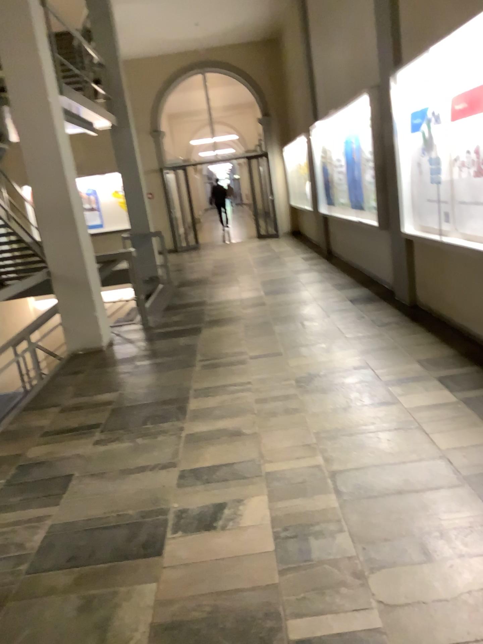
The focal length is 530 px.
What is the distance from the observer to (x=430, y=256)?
4652 mm

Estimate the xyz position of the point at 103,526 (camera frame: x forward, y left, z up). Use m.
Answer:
(2.43, 0.63, -0.94)

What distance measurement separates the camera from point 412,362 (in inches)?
153

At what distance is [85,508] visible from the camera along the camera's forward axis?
8.53 ft

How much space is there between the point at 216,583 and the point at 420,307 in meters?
3.62

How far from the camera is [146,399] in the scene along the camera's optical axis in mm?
3898

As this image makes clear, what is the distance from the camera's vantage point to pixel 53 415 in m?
3.85

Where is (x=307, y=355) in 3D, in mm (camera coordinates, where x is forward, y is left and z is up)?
(4371, -528, -283)

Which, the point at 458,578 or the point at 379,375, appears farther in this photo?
the point at 379,375

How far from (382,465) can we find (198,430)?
3.86ft

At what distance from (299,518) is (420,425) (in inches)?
40.1

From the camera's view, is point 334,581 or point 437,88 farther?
point 437,88

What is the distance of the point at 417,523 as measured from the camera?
214 cm

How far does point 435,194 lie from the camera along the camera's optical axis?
428 centimetres

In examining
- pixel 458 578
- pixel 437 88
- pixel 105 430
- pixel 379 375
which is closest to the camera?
pixel 458 578

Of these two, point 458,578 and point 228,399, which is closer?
point 458,578

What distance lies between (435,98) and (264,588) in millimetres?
3669

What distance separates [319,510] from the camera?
231cm

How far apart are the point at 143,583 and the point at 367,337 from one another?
3.09 m

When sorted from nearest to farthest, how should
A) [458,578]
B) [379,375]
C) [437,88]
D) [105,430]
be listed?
[458,578], [105,430], [379,375], [437,88]

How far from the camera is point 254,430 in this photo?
3184 mm

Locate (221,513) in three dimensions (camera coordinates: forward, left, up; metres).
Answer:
(2.39, 0.09, -0.87)

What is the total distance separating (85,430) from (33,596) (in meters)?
1.53
